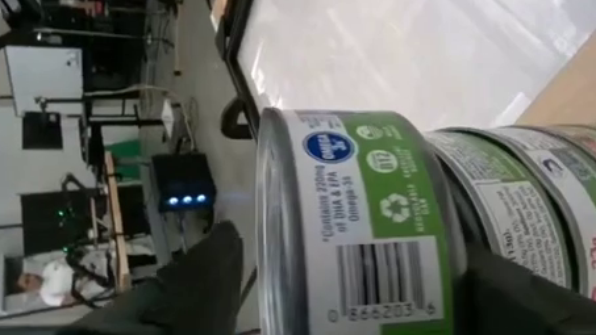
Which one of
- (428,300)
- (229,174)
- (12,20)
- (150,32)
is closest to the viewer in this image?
(428,300)

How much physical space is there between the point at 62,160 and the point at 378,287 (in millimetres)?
4818

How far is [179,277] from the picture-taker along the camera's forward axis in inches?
2.88

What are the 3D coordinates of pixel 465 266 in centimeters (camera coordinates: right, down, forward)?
(3.1, 1.8, 8.0)

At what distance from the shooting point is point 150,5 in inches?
176.34

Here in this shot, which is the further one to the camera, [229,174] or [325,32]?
[229,174]

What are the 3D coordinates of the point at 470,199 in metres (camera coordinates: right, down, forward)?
(0.043, 0.008, 0.107)

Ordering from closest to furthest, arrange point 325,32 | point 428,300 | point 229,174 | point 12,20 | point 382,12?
1. point 428,300
2. point 12,20
3. point 382,12
4. point 325,32
5. point 229,174

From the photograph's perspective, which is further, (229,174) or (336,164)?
(229,174)

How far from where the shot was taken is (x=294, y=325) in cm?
7.3

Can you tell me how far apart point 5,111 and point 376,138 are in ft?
16.985

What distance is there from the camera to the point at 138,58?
193.24 inches

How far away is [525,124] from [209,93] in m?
3.513

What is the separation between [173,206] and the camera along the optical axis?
3660 millimetres

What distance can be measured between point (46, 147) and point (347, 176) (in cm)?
438.5

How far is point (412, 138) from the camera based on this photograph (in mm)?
93

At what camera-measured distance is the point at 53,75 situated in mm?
4303

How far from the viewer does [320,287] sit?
7.3 centimetres

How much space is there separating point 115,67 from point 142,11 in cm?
79.4

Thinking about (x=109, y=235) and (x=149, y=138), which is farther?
(x=149, y=138)

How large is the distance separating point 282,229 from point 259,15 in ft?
2.232

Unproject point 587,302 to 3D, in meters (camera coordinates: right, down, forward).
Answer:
(0.044, 0.020, 0.064)

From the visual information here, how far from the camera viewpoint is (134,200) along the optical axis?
3835 mm
